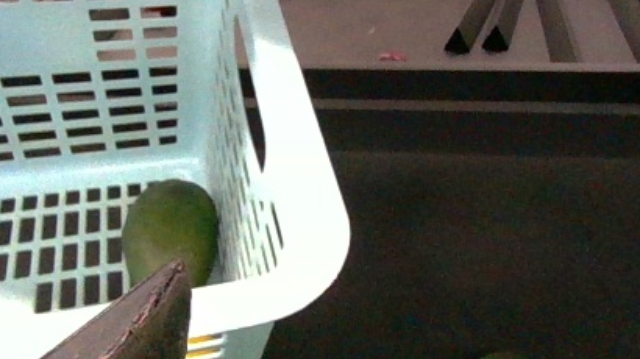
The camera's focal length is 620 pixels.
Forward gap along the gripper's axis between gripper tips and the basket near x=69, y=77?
30.6 centimeters.
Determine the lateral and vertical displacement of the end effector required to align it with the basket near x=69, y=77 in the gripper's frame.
Left 22.7 centimeters / down 9.8 centimeters.
